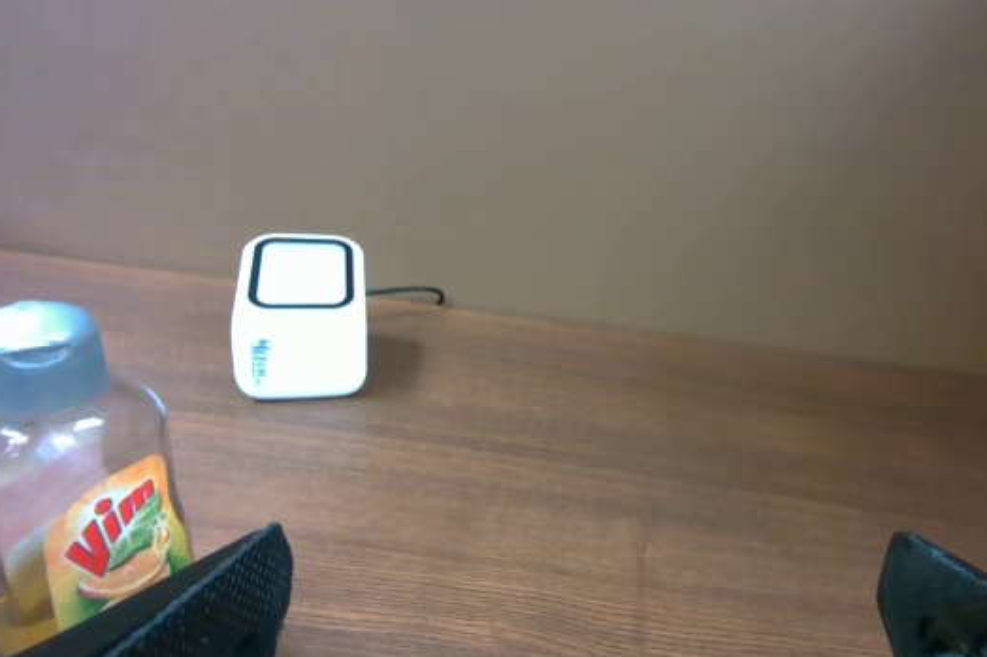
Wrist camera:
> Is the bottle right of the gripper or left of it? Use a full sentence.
Aligning the TCP with the bottle requires a shift to the left.
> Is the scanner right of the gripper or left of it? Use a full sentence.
Aligning the TCP with the scanner requires a shift to the left.
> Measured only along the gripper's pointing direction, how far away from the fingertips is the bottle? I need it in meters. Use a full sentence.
Along the tool axis, the bottle sits beyond the tool tip by 0.084 meters.
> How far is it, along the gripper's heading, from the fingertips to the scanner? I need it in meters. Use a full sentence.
The approach-axis offset between the TCP and the scanner is 0.332 meters.
